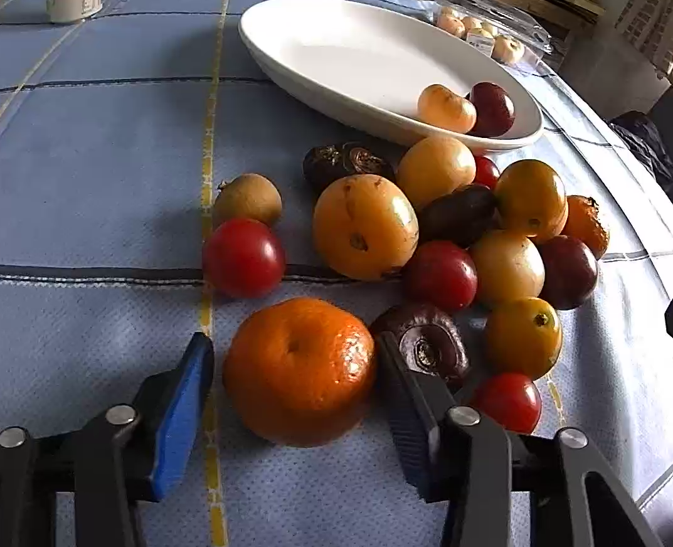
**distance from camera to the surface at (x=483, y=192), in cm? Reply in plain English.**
Along the camera's viewing axis, the surface at (x=483, y=192) is 17.1 cm out.

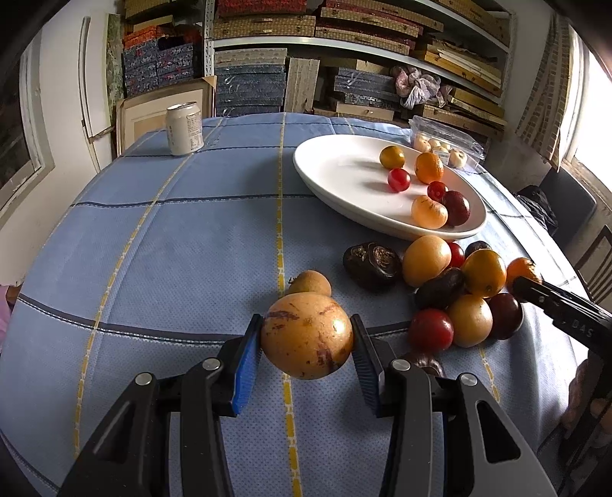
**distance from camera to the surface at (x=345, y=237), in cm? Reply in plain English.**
Along the camera's viewing axis, the surface at (x=345, y=237) is 21.8 cm out.

